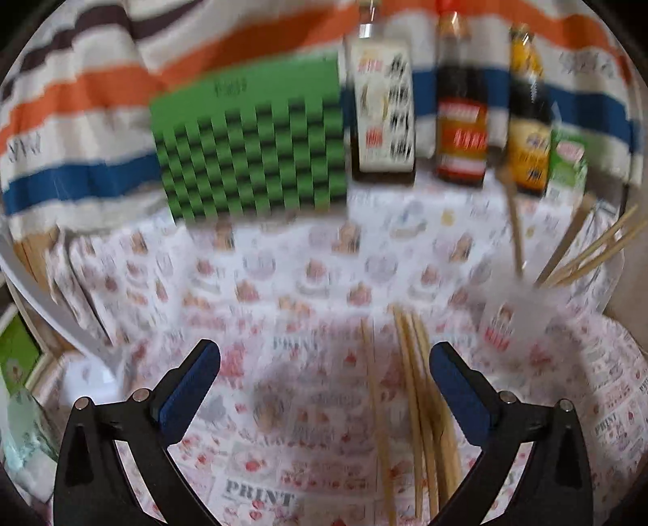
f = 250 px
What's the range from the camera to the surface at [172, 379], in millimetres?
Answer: Its depth is about 73 mm.
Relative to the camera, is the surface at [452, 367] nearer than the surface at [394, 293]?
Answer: yep
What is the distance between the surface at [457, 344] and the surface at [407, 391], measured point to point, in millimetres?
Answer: That's roughly 85 mm.
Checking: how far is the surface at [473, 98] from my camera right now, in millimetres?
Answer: It's roughly 184 mm from the lens.
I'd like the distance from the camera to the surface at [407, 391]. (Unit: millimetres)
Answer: Roughly 198 mm from the viewpoint.
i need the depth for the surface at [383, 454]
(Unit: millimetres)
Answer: Its depth is about 149 mm.
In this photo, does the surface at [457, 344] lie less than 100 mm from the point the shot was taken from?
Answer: nope
